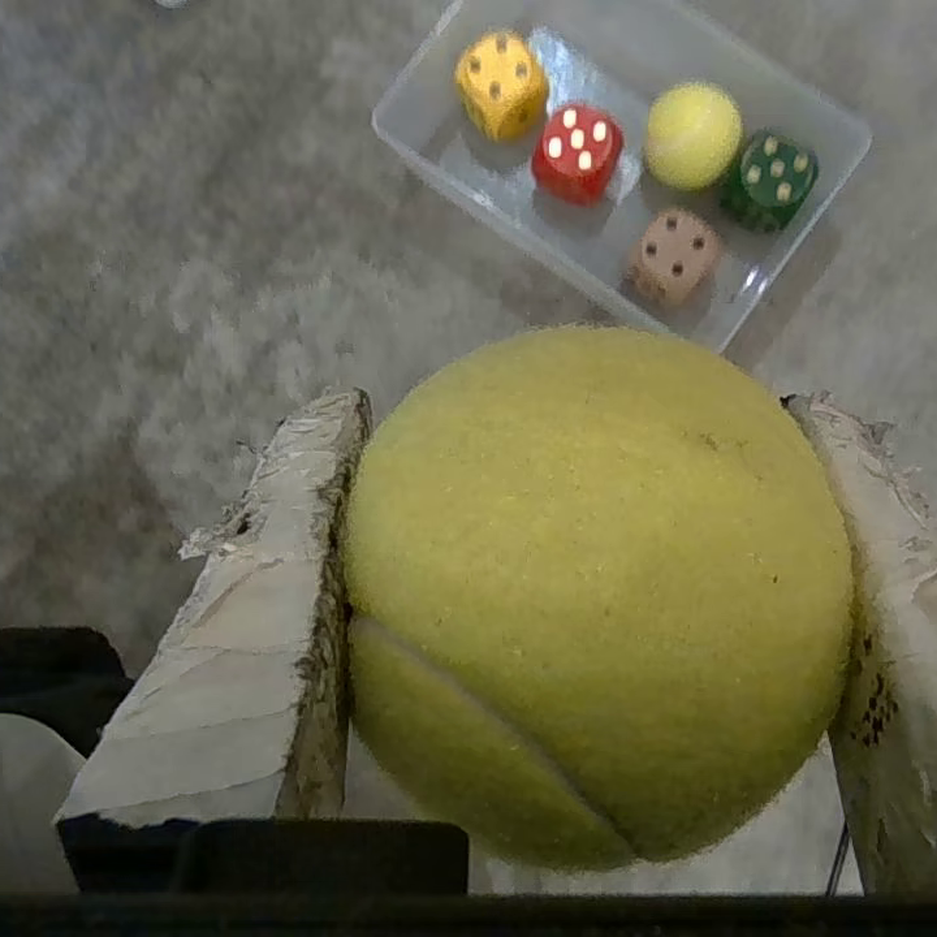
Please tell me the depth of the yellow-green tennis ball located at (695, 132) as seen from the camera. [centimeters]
Roughly 52.3 centimeters
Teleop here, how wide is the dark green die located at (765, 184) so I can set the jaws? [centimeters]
Roughly 4.9 centimeters
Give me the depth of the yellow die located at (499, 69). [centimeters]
Roughly 53.8 centimeters
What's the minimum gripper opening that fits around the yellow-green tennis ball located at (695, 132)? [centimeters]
Roughly 5.8 centimeters
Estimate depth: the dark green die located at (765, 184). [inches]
Roughly 20.7 inches
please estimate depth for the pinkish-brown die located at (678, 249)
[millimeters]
Roughly 527 millimeters
